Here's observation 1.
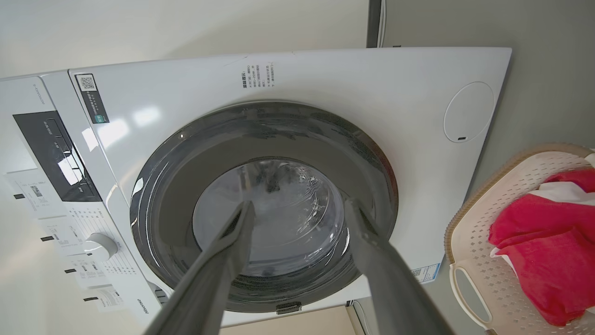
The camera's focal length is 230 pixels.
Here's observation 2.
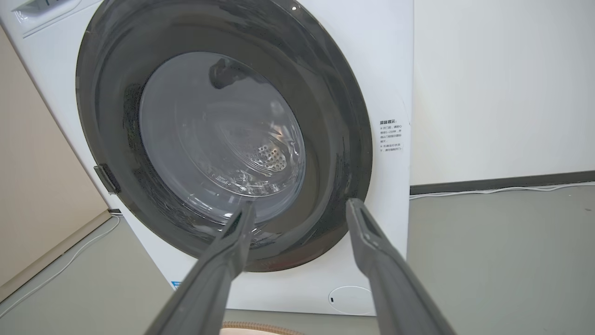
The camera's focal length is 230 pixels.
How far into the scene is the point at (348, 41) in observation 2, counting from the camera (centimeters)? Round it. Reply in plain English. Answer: I'd estimate 24 centimeters.
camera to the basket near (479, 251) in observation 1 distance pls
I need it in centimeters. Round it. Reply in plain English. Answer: 38 centimeters from the camera.
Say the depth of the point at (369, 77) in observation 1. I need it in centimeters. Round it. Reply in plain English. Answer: It's roughly 32 centimeters from the lens.
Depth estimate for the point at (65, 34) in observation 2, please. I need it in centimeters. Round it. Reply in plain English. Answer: Somewhere near 30 centimeters.
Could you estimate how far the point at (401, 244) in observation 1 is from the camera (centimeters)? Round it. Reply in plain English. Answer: I'd say 50 centimeters.
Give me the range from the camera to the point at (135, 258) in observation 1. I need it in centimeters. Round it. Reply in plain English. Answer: Its depth is about 45 centimeters.
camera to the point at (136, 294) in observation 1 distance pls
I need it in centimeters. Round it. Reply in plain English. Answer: Looks like 50 centimeters.
